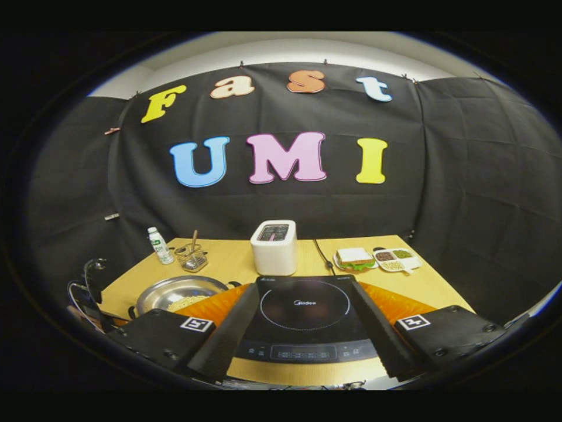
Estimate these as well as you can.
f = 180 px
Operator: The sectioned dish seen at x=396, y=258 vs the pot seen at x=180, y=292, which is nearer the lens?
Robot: the pot
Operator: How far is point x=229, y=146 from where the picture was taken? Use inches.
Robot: 30.0 inches
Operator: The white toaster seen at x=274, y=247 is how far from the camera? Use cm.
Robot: 46.8 centimeters
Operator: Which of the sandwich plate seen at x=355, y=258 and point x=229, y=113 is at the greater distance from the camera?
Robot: point x=229, y=113
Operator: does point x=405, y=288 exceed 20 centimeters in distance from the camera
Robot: yep
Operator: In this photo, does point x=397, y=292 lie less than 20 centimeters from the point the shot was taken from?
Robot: nope
